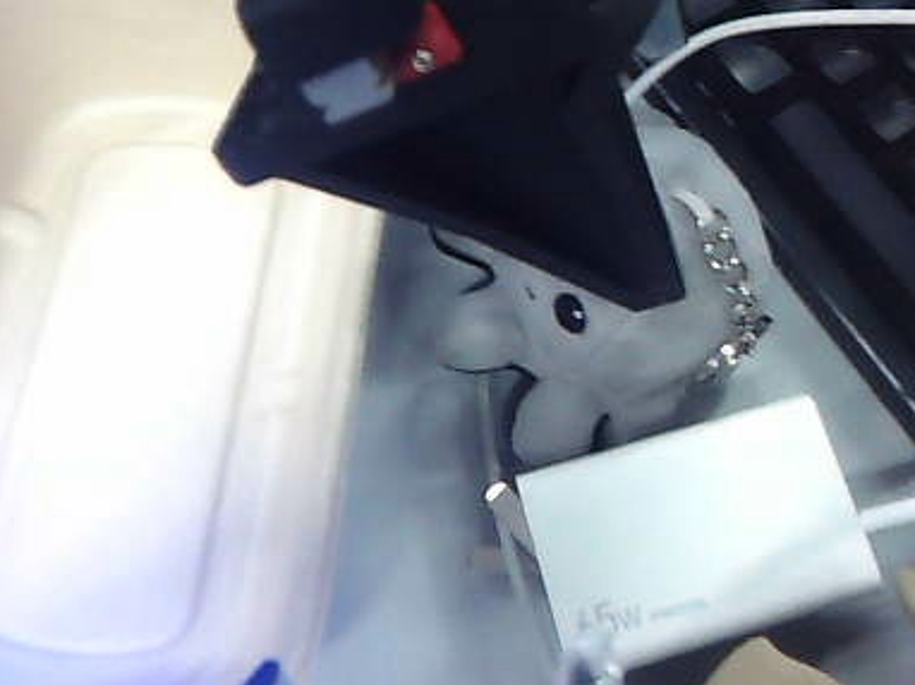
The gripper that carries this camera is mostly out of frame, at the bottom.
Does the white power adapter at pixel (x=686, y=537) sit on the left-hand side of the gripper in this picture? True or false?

False

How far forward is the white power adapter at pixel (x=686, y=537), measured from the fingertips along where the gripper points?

Approximately 98 mm.

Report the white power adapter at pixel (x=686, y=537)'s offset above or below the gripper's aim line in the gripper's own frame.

Down: 87 mm.

